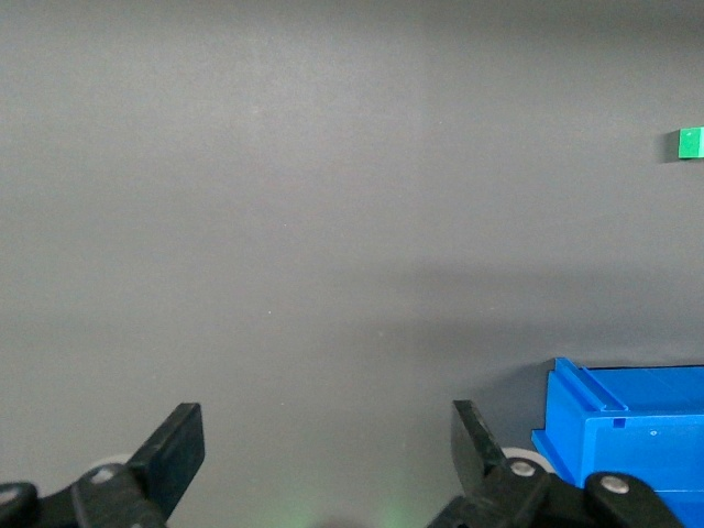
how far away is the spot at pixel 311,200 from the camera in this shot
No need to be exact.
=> It's about 22 in away.
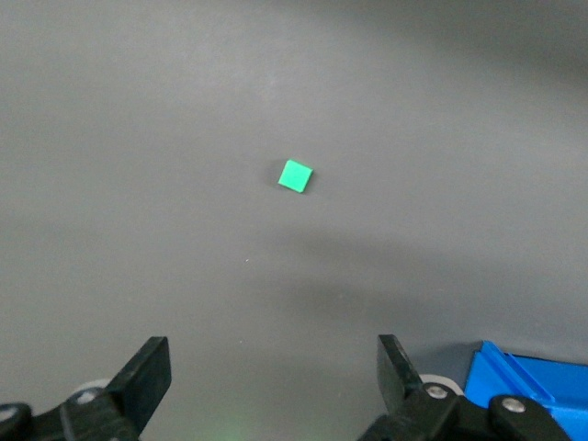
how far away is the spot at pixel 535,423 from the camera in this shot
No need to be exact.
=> It's about 4 in away.
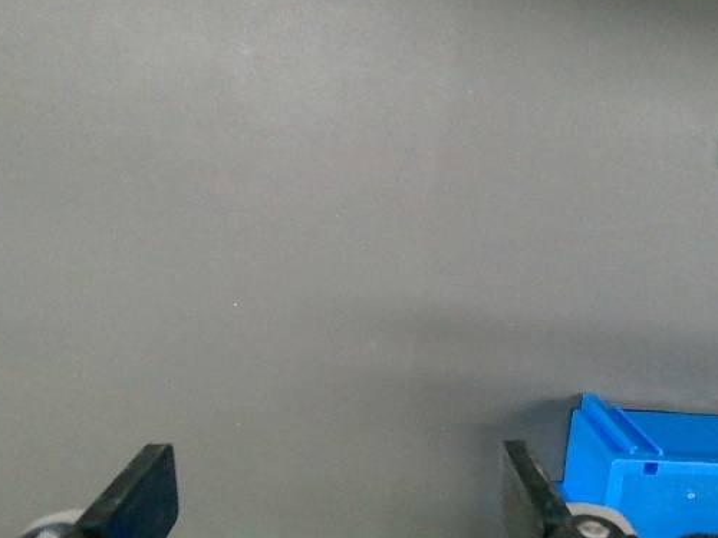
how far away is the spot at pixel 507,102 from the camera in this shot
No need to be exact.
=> It's about 22 in away.
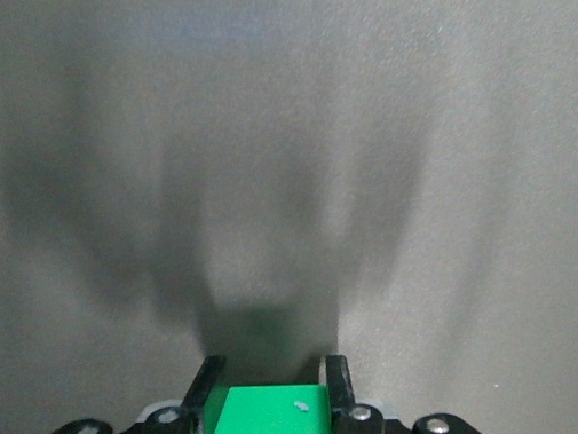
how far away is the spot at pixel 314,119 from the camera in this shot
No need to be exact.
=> It's about 6 in away.
